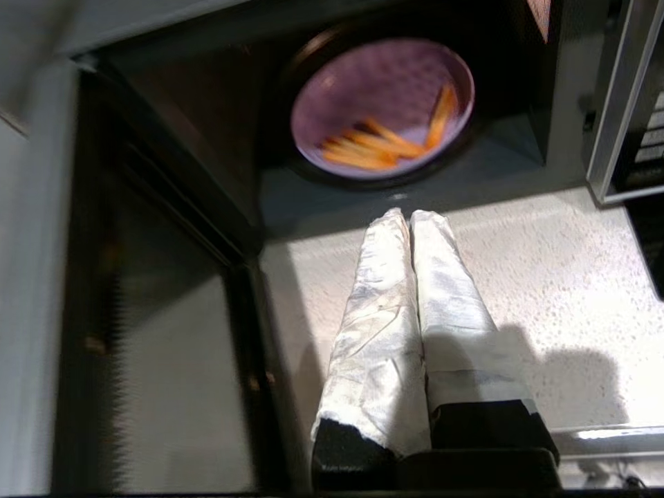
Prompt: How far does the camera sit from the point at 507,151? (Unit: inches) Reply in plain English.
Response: The point at 507,151 has a depth from the camera of 17.4 in.

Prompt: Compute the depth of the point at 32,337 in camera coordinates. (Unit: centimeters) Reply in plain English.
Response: The camera sees the point at 32,337 at a depth of 19.8 cm.

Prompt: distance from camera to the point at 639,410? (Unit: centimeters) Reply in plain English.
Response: The camera is separated from the point at 639,410 by 33.8 cm.

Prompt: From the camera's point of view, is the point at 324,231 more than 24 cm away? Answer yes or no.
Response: Yes

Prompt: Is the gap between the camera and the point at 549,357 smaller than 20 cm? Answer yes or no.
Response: No

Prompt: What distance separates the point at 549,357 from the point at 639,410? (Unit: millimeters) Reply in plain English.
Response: The direct distance between the point at 549,357 and the point at 639,410 works out to 77 mm.

